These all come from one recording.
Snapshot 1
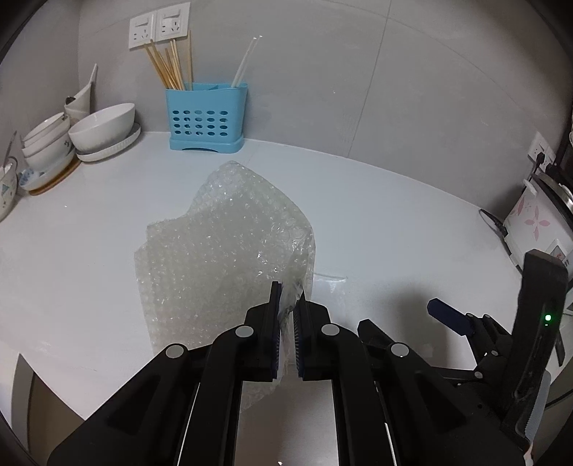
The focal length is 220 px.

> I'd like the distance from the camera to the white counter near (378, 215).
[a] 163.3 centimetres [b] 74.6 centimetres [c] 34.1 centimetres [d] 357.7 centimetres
c
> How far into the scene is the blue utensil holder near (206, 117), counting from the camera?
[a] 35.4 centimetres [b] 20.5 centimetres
a
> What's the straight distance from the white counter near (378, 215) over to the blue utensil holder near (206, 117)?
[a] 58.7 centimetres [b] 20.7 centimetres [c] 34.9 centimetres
c
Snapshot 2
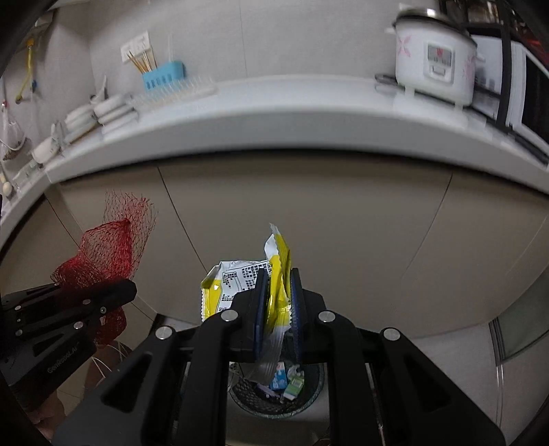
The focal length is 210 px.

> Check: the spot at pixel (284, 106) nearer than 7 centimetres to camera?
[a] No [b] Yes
a
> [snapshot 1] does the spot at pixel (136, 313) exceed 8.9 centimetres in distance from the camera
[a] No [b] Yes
b
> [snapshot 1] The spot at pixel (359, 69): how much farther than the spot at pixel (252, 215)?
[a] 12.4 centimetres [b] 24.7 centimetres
a
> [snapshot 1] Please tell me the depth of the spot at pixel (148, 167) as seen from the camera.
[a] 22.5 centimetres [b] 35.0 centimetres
b
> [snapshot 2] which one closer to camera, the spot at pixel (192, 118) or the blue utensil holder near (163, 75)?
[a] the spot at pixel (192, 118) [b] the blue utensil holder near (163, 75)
a
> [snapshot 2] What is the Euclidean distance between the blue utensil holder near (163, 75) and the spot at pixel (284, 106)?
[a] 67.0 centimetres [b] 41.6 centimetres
a
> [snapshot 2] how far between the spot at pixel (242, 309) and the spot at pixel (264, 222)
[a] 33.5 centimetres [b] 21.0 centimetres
b
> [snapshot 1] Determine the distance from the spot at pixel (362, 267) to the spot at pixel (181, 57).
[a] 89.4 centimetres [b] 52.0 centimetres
b
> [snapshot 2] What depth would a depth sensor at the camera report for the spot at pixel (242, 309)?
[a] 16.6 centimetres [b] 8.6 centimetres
b
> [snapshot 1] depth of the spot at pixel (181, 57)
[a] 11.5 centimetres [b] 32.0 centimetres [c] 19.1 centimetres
b
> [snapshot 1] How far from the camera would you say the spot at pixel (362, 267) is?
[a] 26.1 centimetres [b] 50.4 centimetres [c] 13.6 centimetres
a
